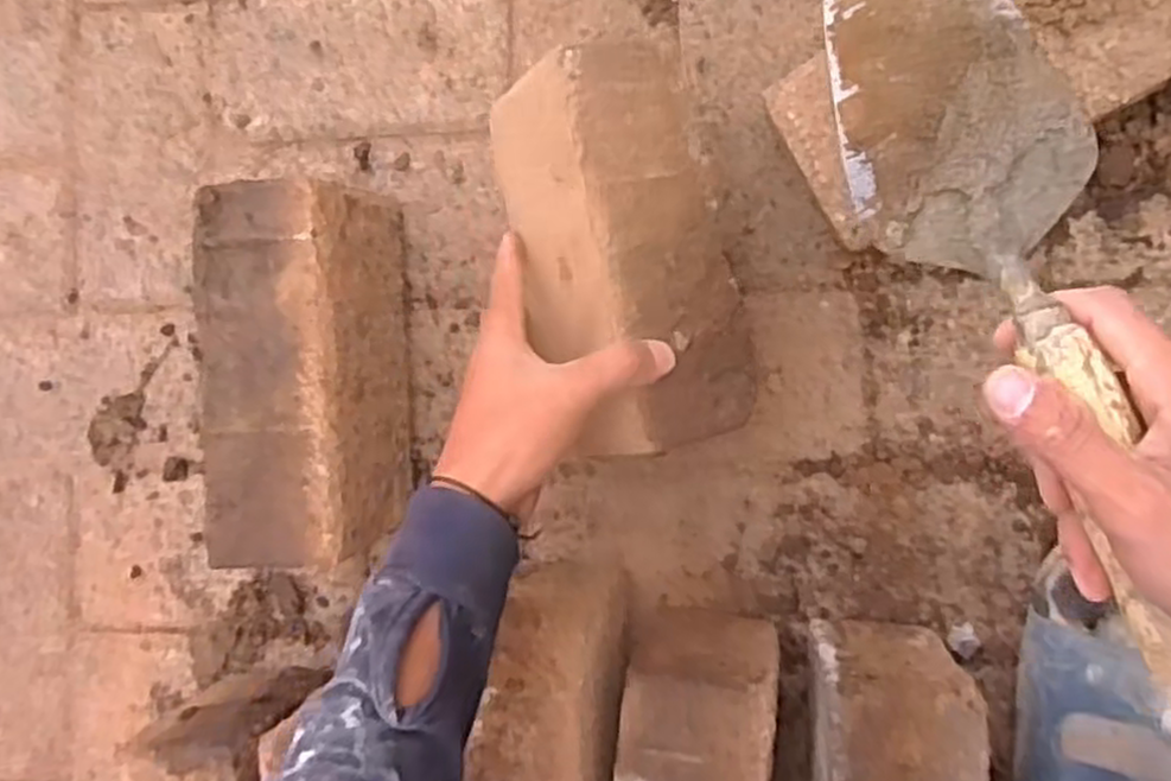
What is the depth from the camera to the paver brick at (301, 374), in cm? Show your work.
Opposite edges: (292, 176), (311, 571)
Real size parallel to the image plane ≈ 23.6 cm
Apparent size = sqrt((311 - 292)^2 + (571 - 176)^2) = 395 px
Focal length ≈ 900 px
Depth = focal length * real size / apparent size = 900 * 23.6 / 395 = 53.8 cm
